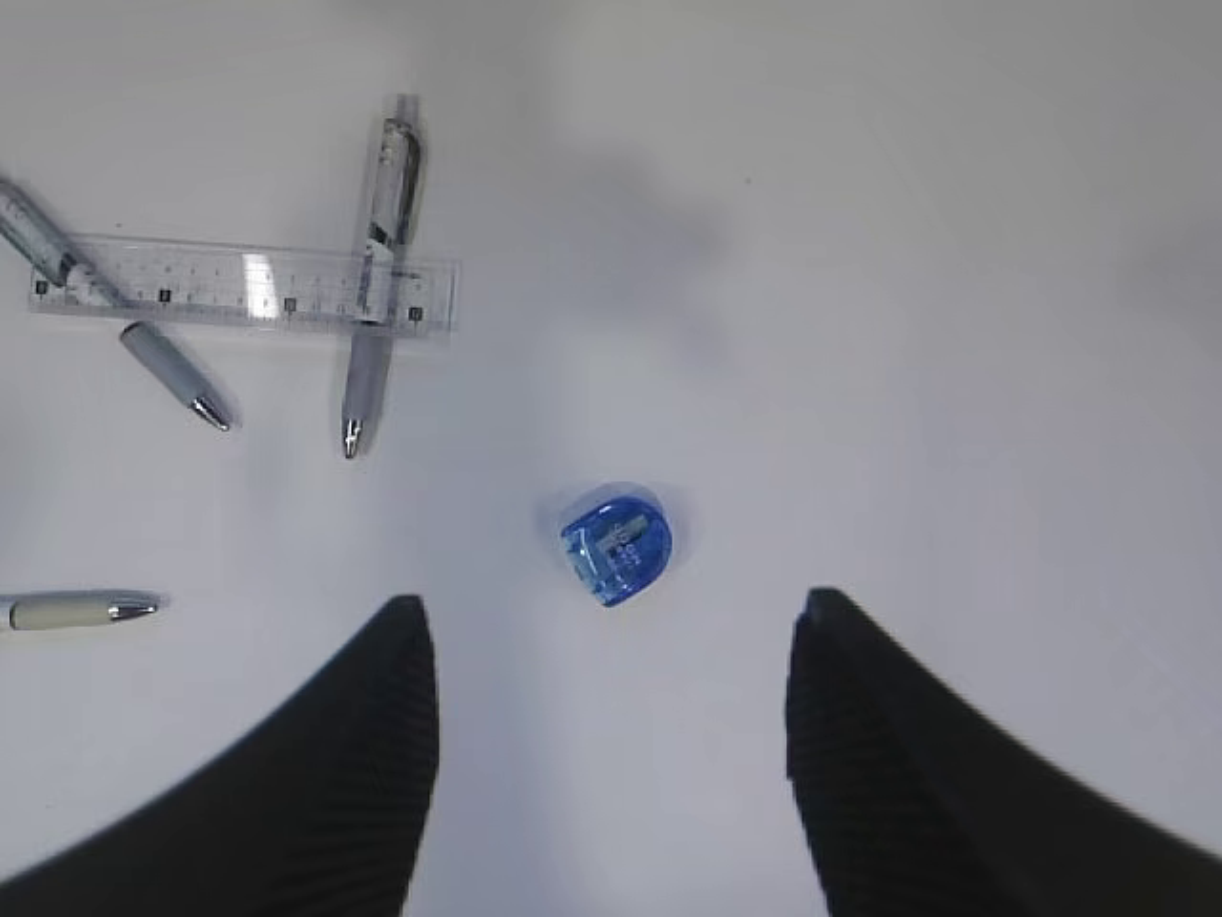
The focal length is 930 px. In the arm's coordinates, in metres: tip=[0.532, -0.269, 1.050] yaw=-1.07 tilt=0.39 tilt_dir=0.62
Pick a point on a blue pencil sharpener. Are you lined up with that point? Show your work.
Blue pencil sharpener: pixel (617, 545)
Spot straight below the gripper: (624, 460)
Gap right in the image: about -0.003 m
Gap up in the image: about -0.032 m
Image right, in the arm's axes = (cos(yaw), sin(yaw)) = (cos(-1.07), sin(-1.07)) = (0.480, -0.877)
Image up, in the arm's axes = (-sin(yaw), cos(yaw)) = (0.877, 0.480)
Move = gap right * image right + gap up * image up = -0.003 * (0.480, -0.877) + (-0.032) * (0.877, 0.480) = (-0.030, -0.013) m
New position = tip + move = (0.532, -0.269) + (-0.030, -0.013) = (0.502, -0.282) m
Distance to move = sqrt((-0.030)^2 + (-0.013)^2) = 0.033 m
Lined up (within 0.02 m)? 0.033 >= 0.02, so no
